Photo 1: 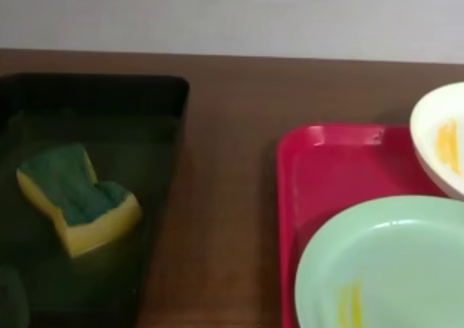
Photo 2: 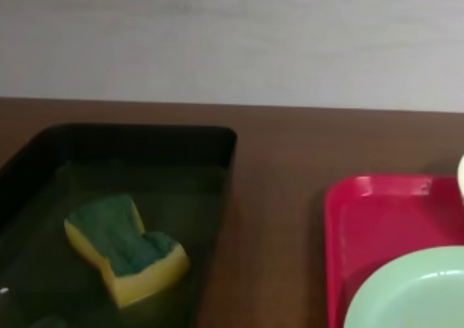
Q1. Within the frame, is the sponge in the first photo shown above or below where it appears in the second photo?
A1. Above

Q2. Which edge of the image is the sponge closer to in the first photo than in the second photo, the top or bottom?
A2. Top

